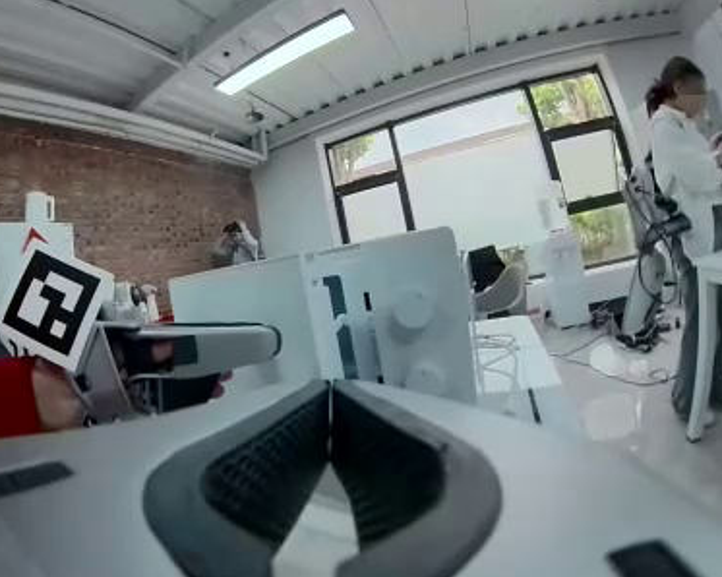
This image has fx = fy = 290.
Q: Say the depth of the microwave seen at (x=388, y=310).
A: 29 centimeters
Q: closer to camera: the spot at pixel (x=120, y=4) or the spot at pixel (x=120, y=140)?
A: The spot at pixel (x=120, y=4)
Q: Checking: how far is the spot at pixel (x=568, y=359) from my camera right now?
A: 188 centimeters
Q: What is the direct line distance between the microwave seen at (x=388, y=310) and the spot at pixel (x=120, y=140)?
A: 309 centimeters
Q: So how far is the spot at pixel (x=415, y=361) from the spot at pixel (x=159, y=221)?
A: 297 centimeters
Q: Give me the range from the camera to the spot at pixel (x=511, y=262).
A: 300 centimeters
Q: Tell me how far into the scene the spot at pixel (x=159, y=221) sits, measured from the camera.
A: 239 centimeters
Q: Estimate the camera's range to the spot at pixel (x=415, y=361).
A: 29 centimeters
